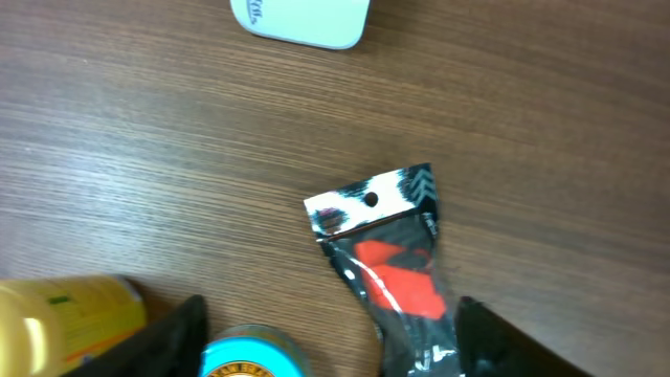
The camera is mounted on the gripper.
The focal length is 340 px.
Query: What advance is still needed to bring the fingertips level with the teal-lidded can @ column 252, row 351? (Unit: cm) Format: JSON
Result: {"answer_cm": 5.0}
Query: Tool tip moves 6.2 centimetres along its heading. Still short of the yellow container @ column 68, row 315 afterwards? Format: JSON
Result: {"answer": false}
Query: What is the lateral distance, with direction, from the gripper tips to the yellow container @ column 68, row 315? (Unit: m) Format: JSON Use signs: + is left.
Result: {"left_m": 0.107}
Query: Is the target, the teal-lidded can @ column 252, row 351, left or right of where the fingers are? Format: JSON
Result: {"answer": "left"}
